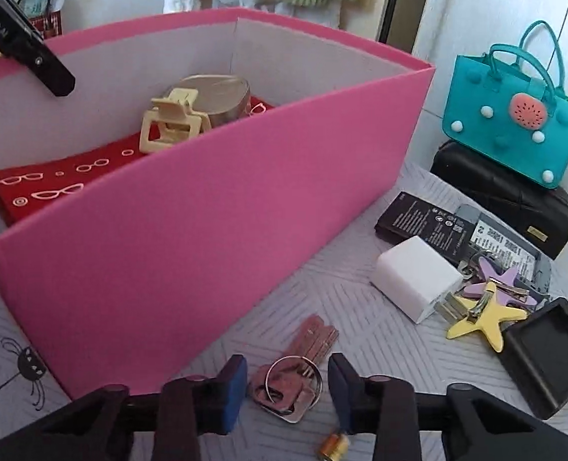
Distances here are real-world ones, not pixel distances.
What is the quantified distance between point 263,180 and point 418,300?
0.376 ft

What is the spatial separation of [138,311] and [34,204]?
13.9 cm

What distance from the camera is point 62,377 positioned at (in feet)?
0.332

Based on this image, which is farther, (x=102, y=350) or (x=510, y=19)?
(x=510, y=19)

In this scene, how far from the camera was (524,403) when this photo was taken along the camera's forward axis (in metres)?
0.170

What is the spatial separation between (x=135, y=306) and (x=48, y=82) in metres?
0.200

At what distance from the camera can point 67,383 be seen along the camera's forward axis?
0.105 m

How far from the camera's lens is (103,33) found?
23.8 centimetres

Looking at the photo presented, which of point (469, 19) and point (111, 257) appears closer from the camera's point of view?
point (111, 257)

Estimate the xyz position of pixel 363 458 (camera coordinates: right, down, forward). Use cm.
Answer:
(3.7, 10.3, 14.4)

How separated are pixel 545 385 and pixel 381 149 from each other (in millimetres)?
180

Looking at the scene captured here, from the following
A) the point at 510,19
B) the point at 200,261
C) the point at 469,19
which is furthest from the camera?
the point at 469,19

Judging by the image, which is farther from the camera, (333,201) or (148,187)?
(333,201)

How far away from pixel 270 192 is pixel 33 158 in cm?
20.8

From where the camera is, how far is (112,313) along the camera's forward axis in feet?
0.359

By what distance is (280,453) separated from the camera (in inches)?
5.55

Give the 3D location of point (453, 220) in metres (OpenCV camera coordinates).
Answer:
(0.126, -0.010, 0.258)

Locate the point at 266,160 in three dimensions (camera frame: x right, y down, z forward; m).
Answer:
(-0.007, -0.027, 0.138)

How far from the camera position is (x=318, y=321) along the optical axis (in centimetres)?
19.9

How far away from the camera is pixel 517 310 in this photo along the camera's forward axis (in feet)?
0.664

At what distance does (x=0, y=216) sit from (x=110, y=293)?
18.3 cm

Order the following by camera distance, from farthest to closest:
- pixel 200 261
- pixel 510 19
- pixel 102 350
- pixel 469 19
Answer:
1. pixel 469 19
2. pixel 510 19
3. pixel 200 261
4. pixel 102 350

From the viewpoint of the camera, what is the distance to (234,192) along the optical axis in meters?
0.133
